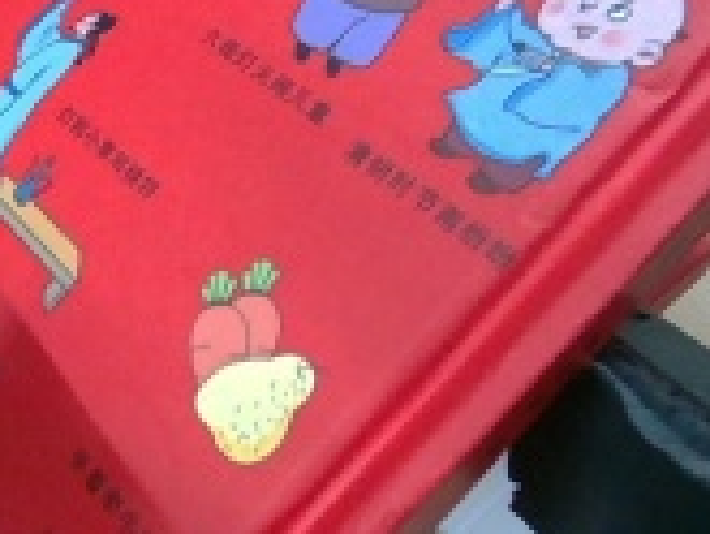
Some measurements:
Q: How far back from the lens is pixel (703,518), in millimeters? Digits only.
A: 73
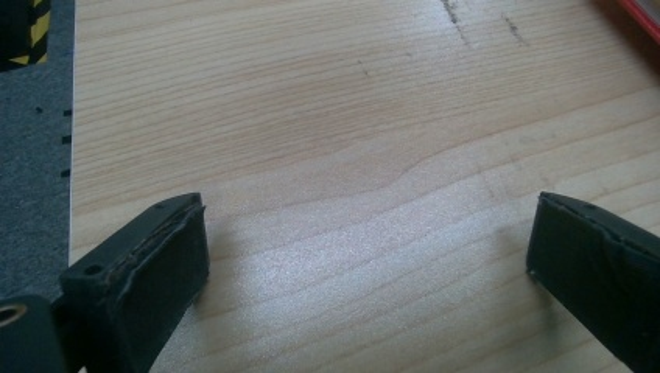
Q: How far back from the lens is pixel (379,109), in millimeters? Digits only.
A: 119
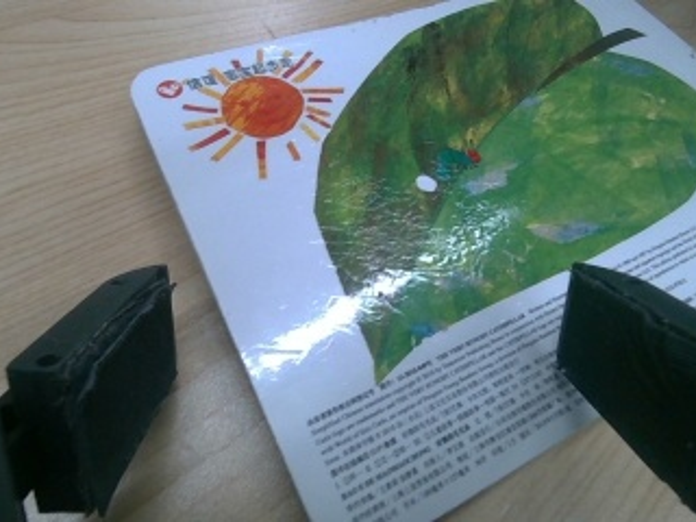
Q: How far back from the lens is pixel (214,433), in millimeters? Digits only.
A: 96
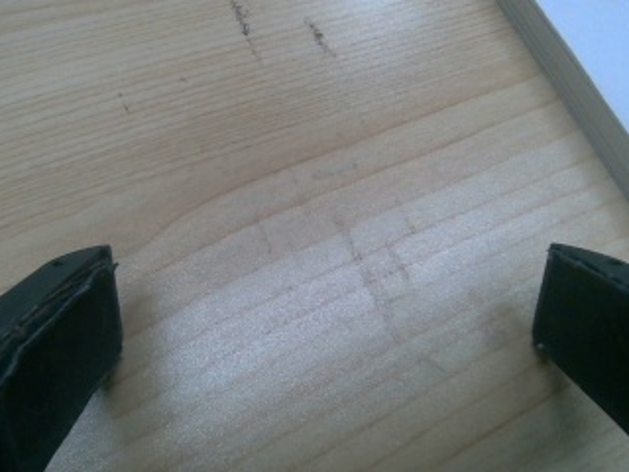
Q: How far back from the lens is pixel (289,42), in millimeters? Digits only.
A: 135
